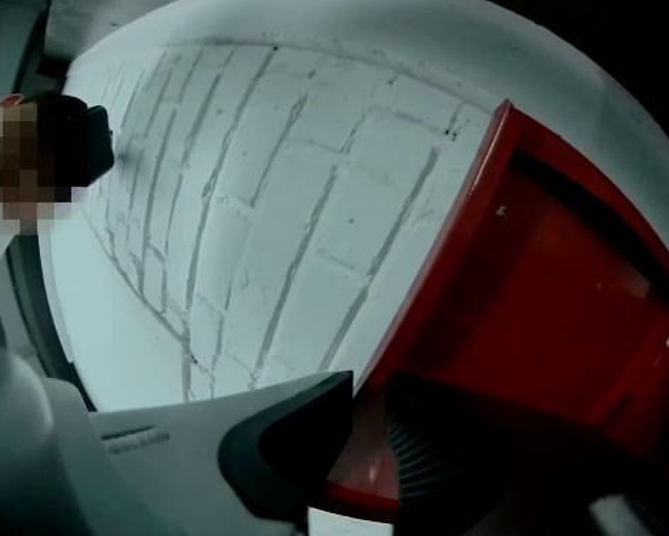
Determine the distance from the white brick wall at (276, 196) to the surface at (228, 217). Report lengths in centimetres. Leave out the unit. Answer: 6.0
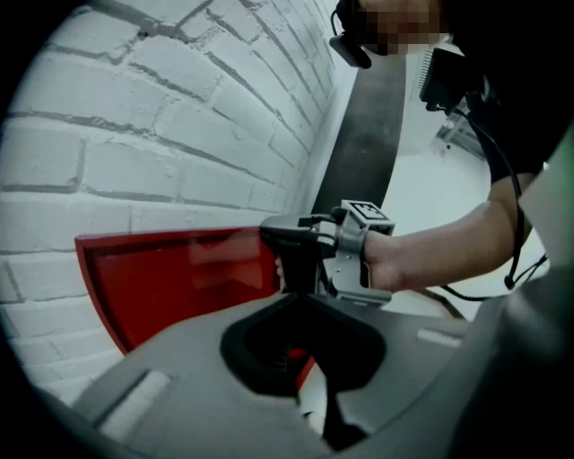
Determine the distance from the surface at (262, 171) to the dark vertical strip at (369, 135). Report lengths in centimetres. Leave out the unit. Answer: 36.4
